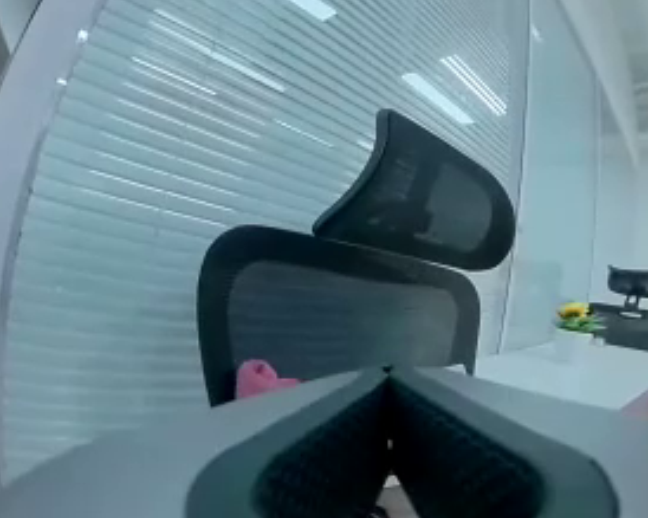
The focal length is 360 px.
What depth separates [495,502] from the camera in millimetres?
71

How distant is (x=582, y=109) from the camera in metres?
1.389

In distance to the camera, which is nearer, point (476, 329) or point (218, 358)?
point (218, 358)

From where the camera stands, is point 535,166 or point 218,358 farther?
point 535,166

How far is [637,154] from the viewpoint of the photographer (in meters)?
2.746

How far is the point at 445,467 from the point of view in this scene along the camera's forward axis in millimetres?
87

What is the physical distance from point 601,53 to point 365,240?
2.364m

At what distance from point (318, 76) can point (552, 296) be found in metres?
1.225

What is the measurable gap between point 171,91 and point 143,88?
0.116 ft

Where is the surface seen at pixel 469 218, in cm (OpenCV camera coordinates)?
(21.8, -5.6, 50.6)

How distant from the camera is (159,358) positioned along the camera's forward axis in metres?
0.434

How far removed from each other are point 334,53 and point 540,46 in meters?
1.006

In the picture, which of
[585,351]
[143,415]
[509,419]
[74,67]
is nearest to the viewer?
[509,419]

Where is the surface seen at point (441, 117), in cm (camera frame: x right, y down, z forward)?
(25.7, -31.0, 71.3)

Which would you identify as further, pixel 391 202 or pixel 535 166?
pixel 535 166

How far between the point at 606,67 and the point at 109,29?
270.8 cm

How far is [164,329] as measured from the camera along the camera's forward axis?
43.4 cm

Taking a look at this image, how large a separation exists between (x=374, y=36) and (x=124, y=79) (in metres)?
0.446

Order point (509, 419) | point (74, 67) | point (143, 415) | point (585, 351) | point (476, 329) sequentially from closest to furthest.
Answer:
point (509, 419), point (74, 67), point (143, 415), point (476, 329), point (585, 351)

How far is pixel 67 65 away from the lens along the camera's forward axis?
30.8 cm

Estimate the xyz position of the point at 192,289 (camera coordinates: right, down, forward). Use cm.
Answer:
(-16.4, 4.1, 44.9)

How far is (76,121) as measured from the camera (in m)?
0.333

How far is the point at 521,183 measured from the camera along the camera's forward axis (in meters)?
0.949
